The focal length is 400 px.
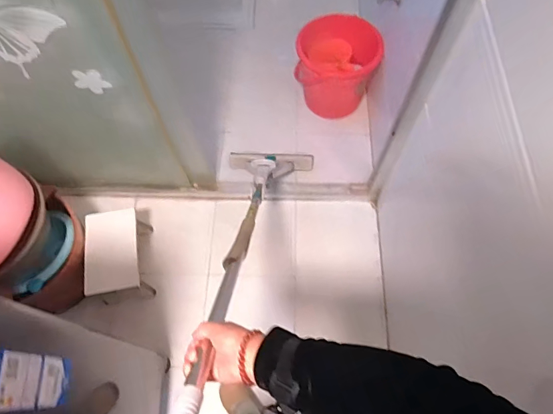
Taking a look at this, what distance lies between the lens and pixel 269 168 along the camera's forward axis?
4.116 feet

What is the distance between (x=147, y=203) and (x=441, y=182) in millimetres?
1043

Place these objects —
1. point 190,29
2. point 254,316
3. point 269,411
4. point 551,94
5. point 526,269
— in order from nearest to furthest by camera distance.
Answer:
1. point 269,411
2. point 551,94
3. point 526,269
4. point 254,316
5. point 190,29

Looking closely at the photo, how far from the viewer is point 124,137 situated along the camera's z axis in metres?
1.42

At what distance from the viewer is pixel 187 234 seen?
1.51 metres

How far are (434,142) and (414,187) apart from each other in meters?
0.18

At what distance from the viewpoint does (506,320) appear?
2.311 feet

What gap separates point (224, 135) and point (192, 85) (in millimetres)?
304

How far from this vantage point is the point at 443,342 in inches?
32.41

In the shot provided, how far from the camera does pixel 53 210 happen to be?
123.3cm

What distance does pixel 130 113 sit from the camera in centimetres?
131.7

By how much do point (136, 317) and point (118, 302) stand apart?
8.5cm

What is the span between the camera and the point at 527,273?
0.66 metres

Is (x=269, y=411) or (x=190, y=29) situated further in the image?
(x=190, y=29)

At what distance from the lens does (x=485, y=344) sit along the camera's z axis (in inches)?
29.37

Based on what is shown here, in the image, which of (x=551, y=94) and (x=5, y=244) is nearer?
(x=551, y=94)

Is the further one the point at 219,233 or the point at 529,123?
the point at 219,233

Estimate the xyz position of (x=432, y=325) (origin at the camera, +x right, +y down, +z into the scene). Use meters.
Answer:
(0.338, 0.257, 0.848)

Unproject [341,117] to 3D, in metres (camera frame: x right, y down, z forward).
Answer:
(0.278, -0.382, 1.686)

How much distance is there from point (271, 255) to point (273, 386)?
3.334 feet

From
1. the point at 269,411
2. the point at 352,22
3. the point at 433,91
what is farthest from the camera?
the point at 352,22

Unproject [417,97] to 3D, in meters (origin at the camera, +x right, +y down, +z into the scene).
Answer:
(0.364, -0.283, 1.011)

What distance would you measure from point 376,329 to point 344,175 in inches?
24.84
